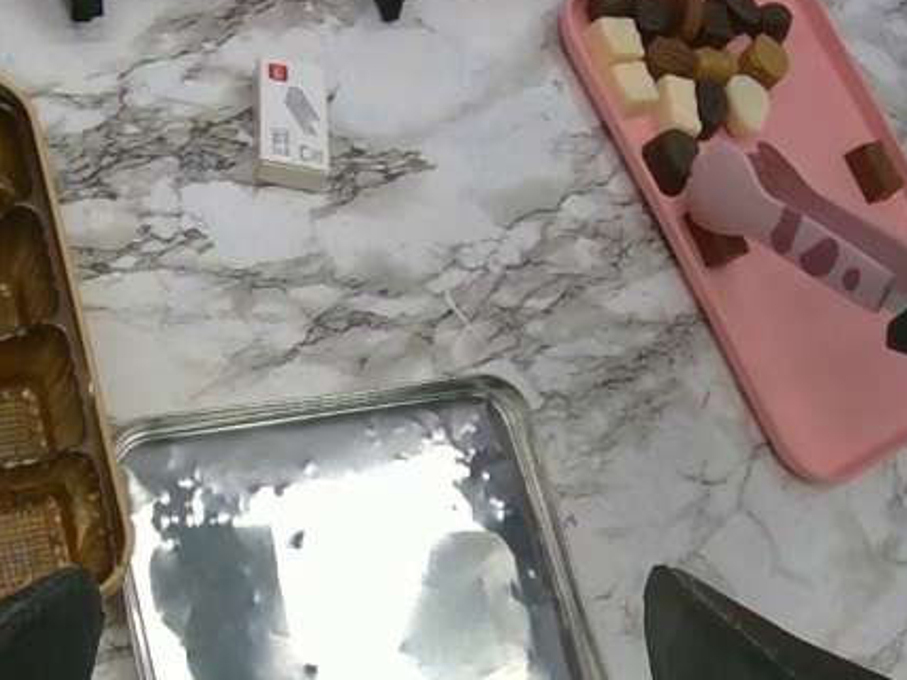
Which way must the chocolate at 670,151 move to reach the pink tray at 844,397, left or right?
right
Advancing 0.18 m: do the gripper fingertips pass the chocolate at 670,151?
no
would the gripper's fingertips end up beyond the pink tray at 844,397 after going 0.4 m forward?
yes
